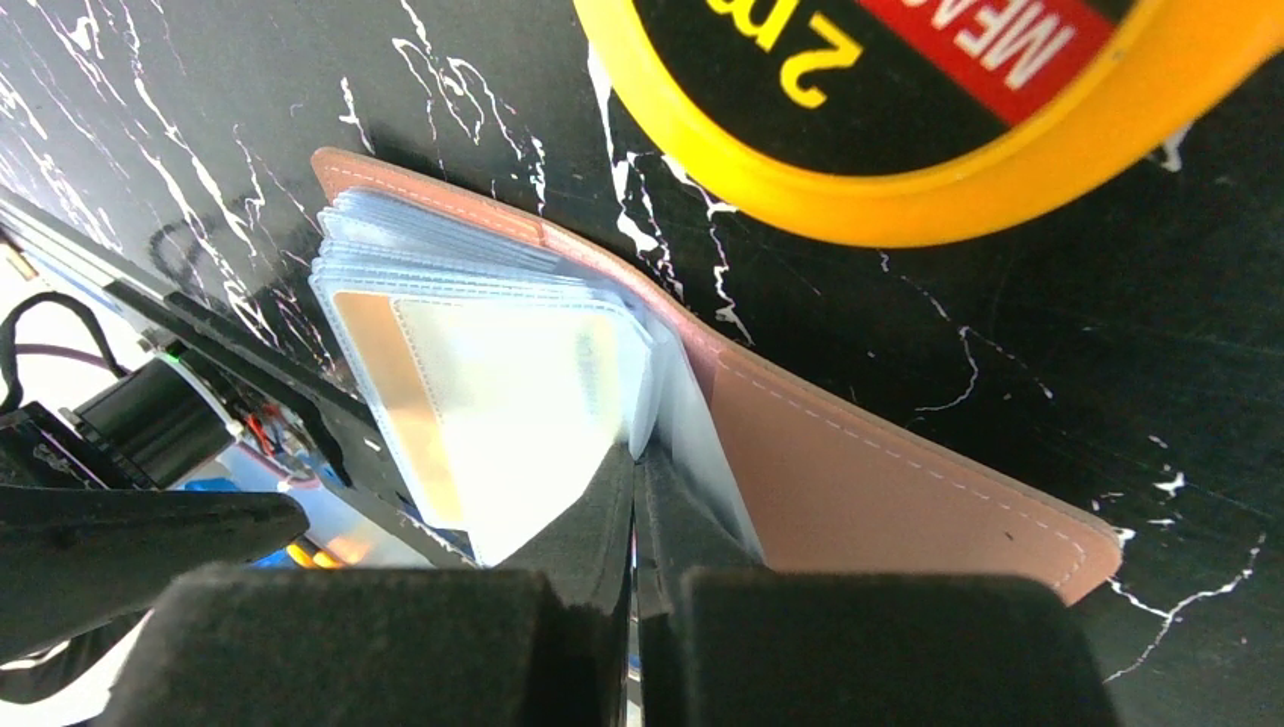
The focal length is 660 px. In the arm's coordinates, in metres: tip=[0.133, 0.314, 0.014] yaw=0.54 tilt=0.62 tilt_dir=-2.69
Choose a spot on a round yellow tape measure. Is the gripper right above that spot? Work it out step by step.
Round yellow tape measure: pixel (894, 121)
Spot straight below the gripper: (645, 442)
Offset right in the picture ≈ 0.038 m
Offset up in the picture ≈ 0.097 m
Picture right, in the arm's axes = (cos(yaw), sin(yaw)) = (cos(0.54), sin(0.54)) = (0.858, 0.514)
Picture up, in the arm's axes = (-sin(yaw), cos(yaw)) = (-0.514, 0.858)
Move = offset right × picture right + offset up × picture up = 0.038 × (0.858, 0.514) + 0.097 × (-0.514, 0.858) = (-0.017, 0.103) m
New position = tip + move = (0.133, 0.314) + (-0.017, 0.103) = (0.116, 0.417) m
Length of the move = √((-0.017)² + 0.103²) = 0.104 m
Lined up (within 0.02 m)? 0.104 ≥ 0.02, so no
